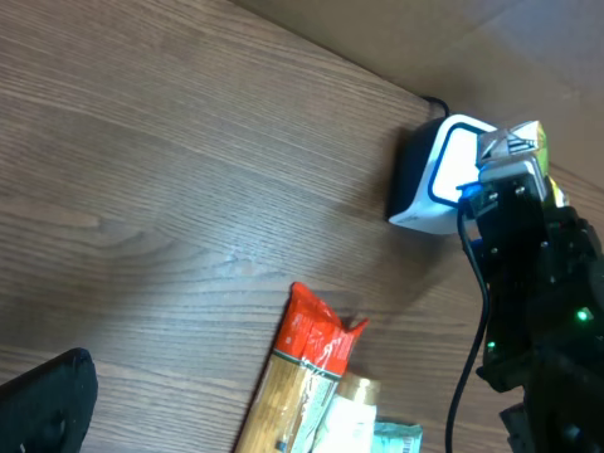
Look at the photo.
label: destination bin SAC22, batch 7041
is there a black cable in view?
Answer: yes, there is
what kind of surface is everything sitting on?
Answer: it's all on a brown surface with a wood grain look.
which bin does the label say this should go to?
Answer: bin SAC22
So how far is the white scanner at (434, 179) from the green packet at (525, 142) (cm)? Answer in a sentence.
Answer: The segment joining the white scanner at (434, 179) and the green packet at (525, 142) has a length of 10.2 cm.
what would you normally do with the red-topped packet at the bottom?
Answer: hold or store a product
What's the distance from my viewpoint to the white scanner at (434, 179) (cm)? Answer in a sentence.
Answer: The range from the camera to the white scanner at (434, 179) is 42.7 cm.
